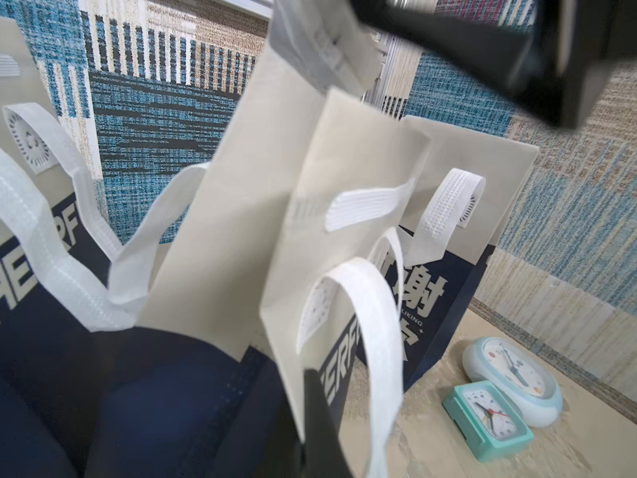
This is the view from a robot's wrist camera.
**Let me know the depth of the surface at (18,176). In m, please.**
0.104m

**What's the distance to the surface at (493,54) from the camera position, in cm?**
7.7cm

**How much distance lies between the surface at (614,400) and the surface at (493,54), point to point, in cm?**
61.8cm

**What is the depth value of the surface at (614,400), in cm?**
44.3cm

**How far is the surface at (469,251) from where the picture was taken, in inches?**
9.6in

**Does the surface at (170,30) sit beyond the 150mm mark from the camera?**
yes

